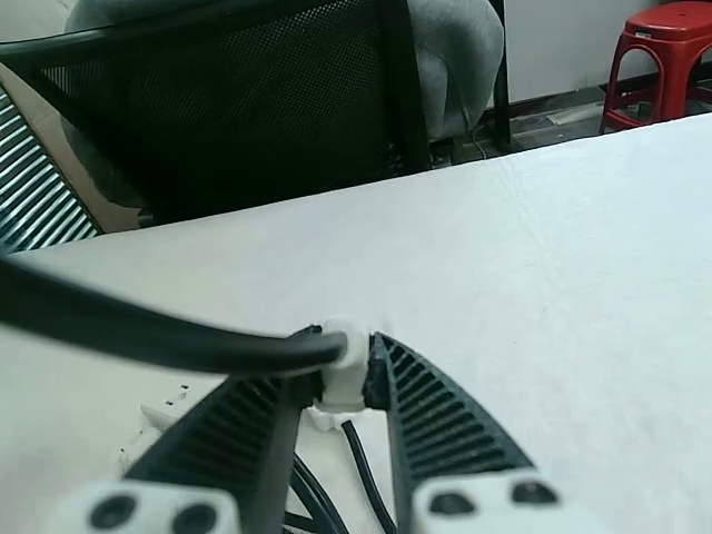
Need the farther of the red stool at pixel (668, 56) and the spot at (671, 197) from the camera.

The red stool at pixel (668, 56) is more distant.

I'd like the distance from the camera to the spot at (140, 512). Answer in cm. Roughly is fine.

It's about 7 centimeters away.

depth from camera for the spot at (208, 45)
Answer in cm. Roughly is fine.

Depth: 49 centimeters.

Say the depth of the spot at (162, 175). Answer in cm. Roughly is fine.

63 centimeters or so.

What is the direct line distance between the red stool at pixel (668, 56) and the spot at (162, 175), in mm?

Roughly 1396 millimeters in a straight line.

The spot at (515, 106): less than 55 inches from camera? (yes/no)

No

